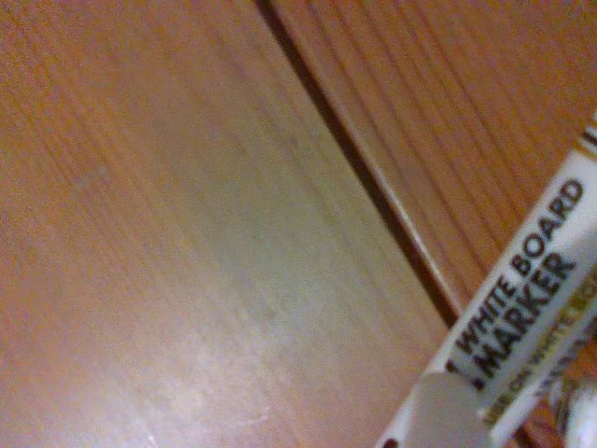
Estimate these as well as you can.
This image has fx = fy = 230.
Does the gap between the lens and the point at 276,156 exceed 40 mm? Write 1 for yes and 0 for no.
1
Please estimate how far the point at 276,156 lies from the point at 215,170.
~25 mm
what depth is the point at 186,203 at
Its depth is about 94 mm.
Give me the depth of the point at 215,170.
92 mm, roughly.
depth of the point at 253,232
92 mm, roughly.
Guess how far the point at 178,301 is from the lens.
Around 99 mm.
